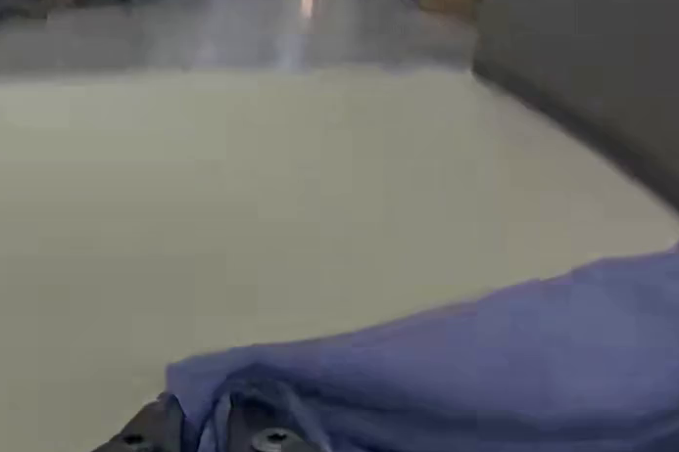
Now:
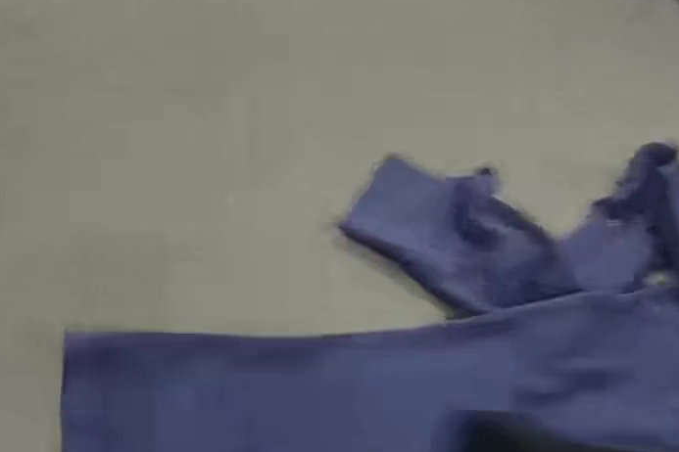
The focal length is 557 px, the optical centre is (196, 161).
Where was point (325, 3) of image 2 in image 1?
[177, 329]
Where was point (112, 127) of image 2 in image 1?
out of view
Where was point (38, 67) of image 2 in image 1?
out of view
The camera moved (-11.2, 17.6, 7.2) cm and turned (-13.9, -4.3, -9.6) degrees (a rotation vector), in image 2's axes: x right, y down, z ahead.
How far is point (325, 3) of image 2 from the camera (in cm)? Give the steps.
Same point in image 1: (177, 329)
Lens distortion: too large to triangulate
Estimated depth ≈ 48.8 cm
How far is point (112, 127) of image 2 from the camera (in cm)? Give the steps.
Same point in image 1: out of view, so can't triangulate
Estimated depth ≈ 32.5 cm
